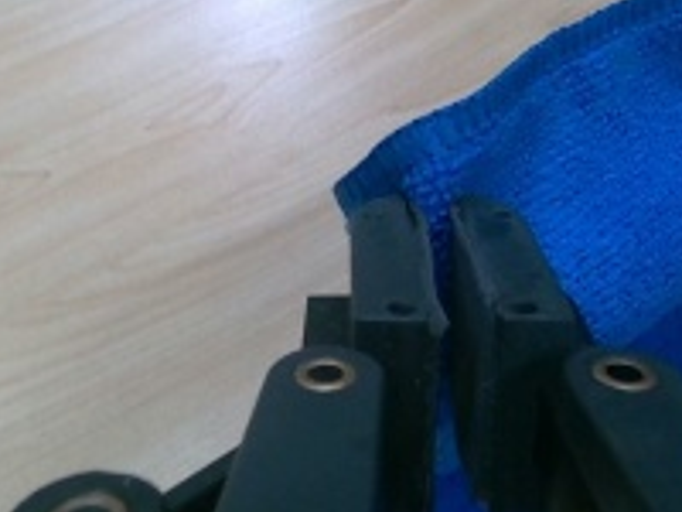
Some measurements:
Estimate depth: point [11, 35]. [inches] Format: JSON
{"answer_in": 11.9}

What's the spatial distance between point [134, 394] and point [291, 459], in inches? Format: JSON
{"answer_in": 6.3}

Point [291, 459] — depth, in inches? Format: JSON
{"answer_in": 2.3}

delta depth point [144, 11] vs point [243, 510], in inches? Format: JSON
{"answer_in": 10.3}

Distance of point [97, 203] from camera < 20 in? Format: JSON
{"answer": true}

